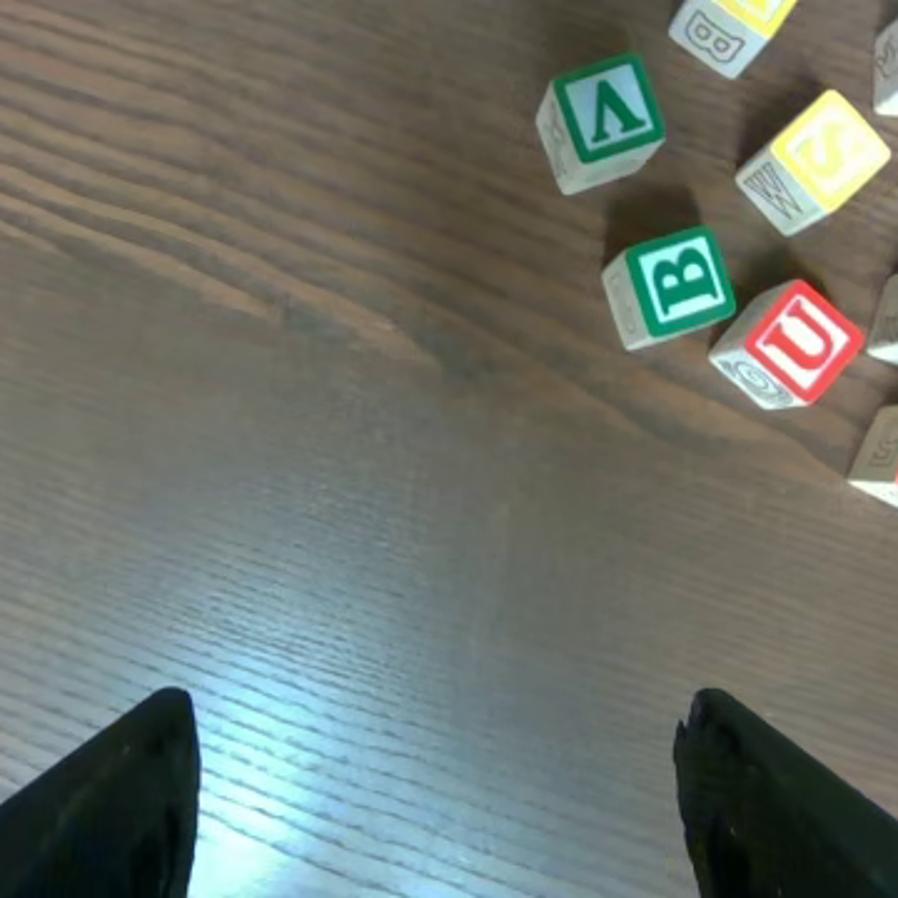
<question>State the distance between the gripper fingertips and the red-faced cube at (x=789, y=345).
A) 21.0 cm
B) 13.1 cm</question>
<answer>A) 21.0 cm</answer>
